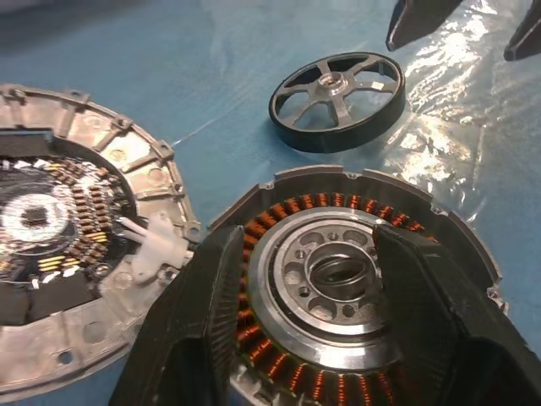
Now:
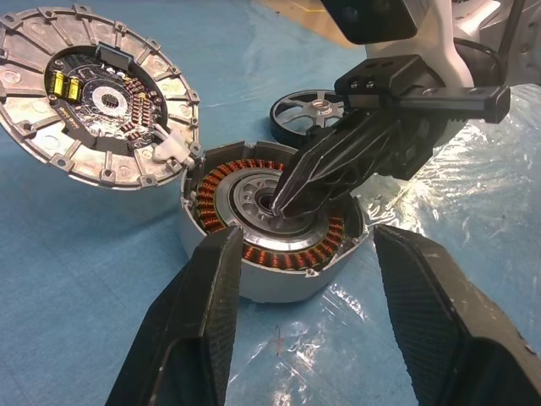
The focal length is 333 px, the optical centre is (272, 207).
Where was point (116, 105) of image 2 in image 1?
[48, 220]
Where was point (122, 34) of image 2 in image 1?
[21, 100]
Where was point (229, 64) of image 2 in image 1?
[198, 69]
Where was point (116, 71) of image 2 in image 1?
[32, 163]
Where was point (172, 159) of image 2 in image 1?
[164, 268]
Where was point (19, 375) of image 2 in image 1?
out of view
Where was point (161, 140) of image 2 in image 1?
[138, 244]
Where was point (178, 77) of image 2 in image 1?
[132, 130]
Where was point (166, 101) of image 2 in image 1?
[126, 175]
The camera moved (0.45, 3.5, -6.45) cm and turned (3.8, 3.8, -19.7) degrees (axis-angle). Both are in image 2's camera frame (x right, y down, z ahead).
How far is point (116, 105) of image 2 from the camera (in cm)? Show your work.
Match in image 1: (48, 220)
Lens distortion: small
With the camera's turn undone = (48, 220) rotated by (-3.8, -3.8, 19.7) degrees = (21, 159)
Parallax in x = 21 − 116 = -95 px
Pixels from centre = 21 − 272 = -251 px
Depth = (focal length × move right − pixels from centre × move ahead) ÷ parallax = (333 × 0.45 − (-251) × (-6.45)) ÷ (-95) = (149.85 − 1618.95) ÷ (-95) = -1469.1 ÷ (-95) = 15.5 cm
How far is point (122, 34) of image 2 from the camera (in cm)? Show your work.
Match in image 1: (21, 100)
Lens distortion: too large to triangulate
Depth by eye ≈ 16.5 cm
